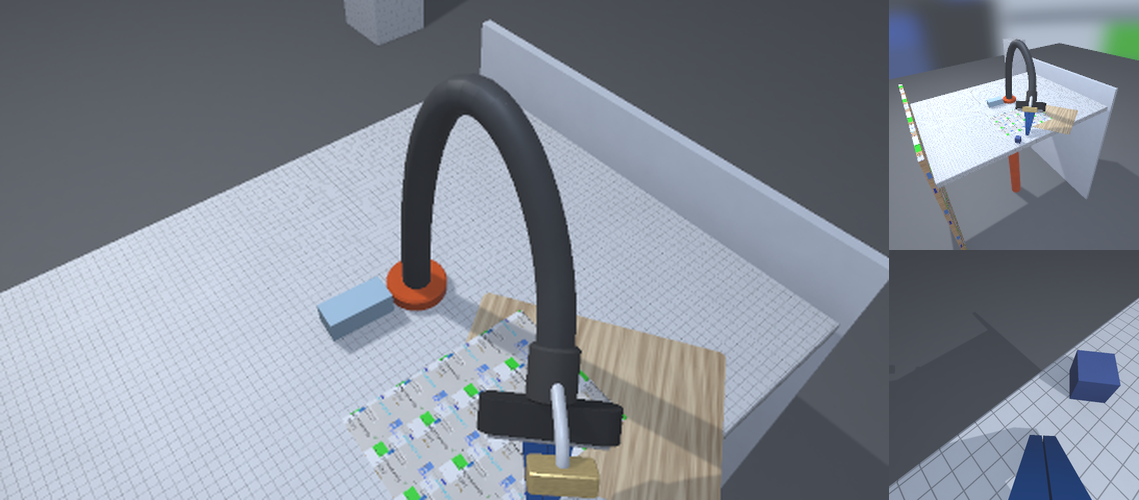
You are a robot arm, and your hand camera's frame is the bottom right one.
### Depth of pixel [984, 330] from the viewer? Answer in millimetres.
That's 1532 millimetres.

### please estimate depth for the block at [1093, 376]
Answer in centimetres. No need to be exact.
11 centimetres, roughly.

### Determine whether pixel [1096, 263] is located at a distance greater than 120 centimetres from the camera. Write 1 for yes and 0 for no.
1

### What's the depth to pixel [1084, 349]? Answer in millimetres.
Maybe 158 millimetres.

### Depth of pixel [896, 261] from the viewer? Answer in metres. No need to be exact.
That's 2.25 metres.

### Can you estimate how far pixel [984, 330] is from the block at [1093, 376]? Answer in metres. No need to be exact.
About 1.50 metres.

